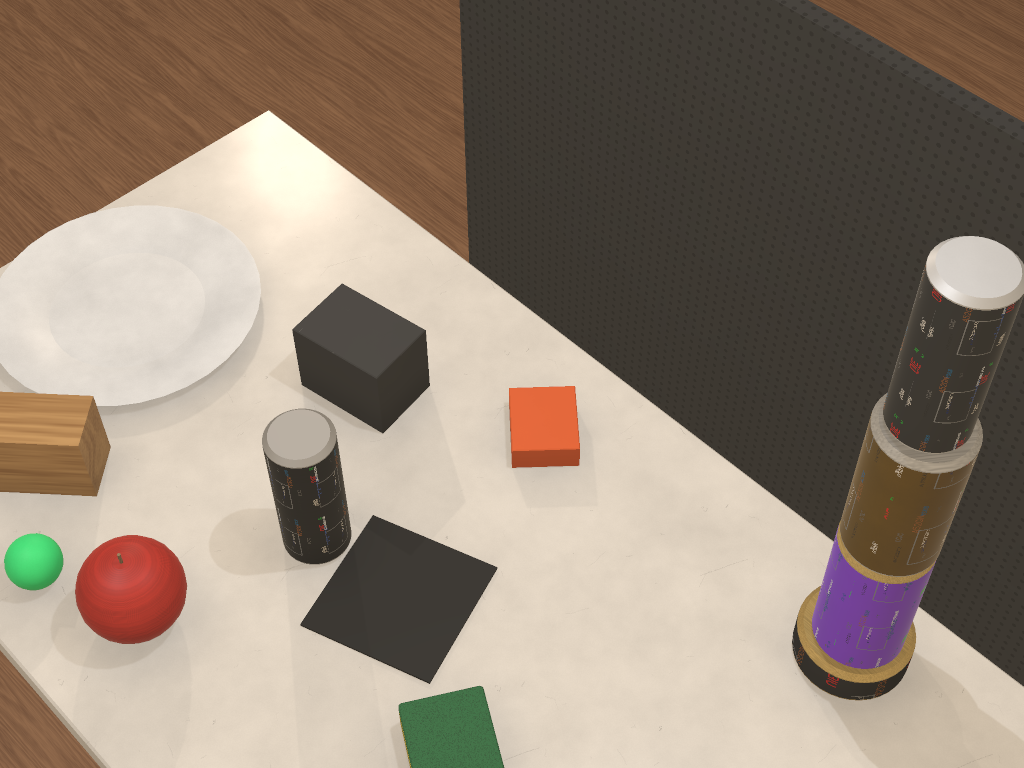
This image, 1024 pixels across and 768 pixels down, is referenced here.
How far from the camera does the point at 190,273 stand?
1371 millimetres

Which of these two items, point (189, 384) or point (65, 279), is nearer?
point (189, 384)

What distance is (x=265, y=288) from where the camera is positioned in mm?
1365

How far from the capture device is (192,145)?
257.6 cm

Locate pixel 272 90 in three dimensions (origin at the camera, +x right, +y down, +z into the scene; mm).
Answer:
(-414, -508, 2663)

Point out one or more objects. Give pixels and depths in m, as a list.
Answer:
- ball [33, 561]: 1.140 m

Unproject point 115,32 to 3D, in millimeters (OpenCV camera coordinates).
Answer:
(-712, -631, 2766)

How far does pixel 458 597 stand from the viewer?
3.810 feet

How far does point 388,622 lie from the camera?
45.20 inches

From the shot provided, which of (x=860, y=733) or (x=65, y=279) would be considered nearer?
(x=860, y=733)

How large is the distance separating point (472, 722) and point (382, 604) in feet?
0.43

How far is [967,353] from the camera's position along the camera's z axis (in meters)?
0.83

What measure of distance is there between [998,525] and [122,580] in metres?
0.83

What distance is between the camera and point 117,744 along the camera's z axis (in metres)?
1.09

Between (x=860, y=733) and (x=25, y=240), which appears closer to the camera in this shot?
(x=860, y=733)

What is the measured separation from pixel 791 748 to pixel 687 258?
64.6 centimetres

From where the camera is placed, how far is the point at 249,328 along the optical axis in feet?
4.32

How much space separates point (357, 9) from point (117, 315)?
5.224 feet
